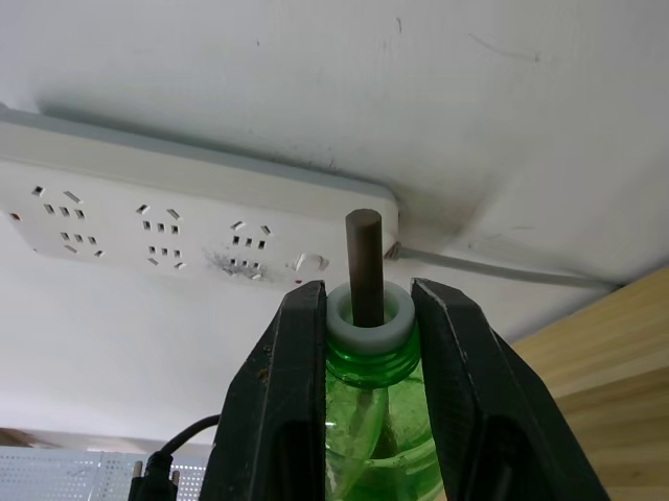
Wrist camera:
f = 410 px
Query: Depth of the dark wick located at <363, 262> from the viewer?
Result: approx. 83 millimeters
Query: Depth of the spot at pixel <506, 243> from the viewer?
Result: approx. 244 millimeters
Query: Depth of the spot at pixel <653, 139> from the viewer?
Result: approx. 173 millimeters
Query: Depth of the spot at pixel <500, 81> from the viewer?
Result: approx. 154 millimeters
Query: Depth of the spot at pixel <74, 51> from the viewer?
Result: approx. 149 millimeters
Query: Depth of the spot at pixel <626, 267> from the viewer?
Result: approx. 264 millimeters
